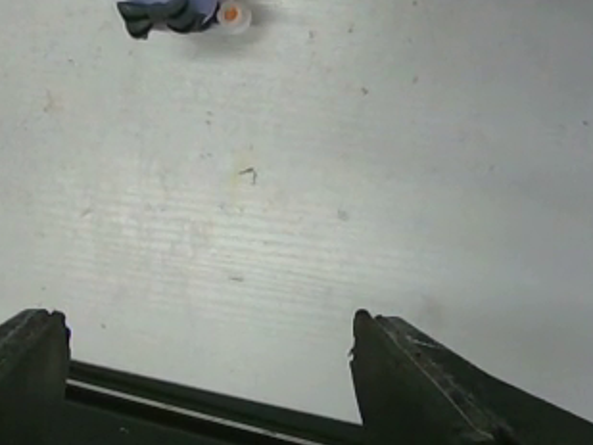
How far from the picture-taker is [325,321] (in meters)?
0.340

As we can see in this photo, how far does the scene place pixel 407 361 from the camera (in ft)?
0.358

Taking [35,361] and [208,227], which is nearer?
[35,361]

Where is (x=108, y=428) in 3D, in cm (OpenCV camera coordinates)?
(-9.3, 10.2, 37.1)

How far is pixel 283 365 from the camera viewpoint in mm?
348

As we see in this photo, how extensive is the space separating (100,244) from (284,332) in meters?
0.096

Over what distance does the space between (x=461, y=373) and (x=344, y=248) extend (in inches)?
8.96

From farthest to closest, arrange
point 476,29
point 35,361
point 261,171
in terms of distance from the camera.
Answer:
point 261,171 → point 476,29 → point 35,361

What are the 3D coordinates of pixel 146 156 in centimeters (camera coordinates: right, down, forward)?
(-6.9, -3.0, 34.2)

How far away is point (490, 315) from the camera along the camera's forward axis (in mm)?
327

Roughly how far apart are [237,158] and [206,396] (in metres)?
0.114

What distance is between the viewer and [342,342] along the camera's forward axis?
341mm

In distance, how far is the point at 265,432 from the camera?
357 mm

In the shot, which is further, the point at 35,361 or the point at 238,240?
the point at 238,240

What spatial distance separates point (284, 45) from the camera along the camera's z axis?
322 millimetres

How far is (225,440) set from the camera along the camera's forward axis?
1.185 ft

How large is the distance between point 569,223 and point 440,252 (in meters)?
0.051

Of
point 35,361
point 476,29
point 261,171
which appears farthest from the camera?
point 261,171

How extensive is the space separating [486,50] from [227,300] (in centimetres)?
15.4

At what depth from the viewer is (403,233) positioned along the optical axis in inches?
12.89

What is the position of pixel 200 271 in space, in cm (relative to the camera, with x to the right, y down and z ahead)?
(-4.5, 2.2, 34.7)

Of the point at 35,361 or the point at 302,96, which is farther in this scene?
the point at 302,96

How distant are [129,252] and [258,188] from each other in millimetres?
70
